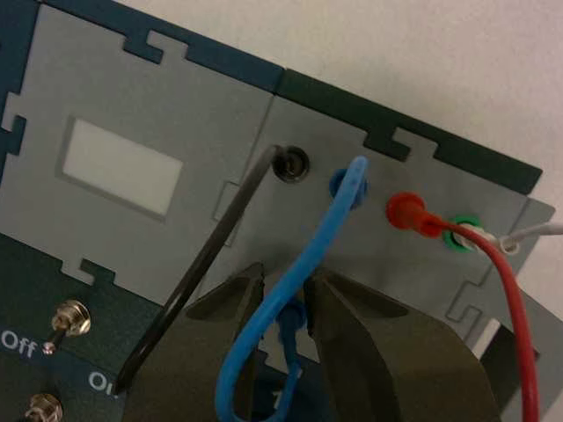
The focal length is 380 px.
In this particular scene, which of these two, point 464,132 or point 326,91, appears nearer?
point 326,91

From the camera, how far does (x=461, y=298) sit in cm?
14.7

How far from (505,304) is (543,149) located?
118 mm

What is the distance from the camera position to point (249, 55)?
0.14 metres

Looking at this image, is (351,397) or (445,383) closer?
(445,383)

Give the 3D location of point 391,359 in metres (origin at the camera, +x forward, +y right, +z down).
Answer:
(0.072, 0.021, 0.028)

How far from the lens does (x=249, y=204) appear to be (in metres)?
0.15

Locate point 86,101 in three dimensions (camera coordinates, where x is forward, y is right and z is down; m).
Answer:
(0.146, -0.079, -0.044)

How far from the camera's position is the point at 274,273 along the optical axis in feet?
0.50

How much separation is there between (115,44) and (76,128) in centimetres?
3.8

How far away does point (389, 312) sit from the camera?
0.303 ft

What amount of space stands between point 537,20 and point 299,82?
15.5 cm

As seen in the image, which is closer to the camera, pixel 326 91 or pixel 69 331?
pixel 326 91

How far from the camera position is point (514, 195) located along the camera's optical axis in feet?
0.46

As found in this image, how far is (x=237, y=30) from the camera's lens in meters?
0.22

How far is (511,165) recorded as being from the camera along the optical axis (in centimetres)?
13.7

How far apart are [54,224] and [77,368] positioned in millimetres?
70
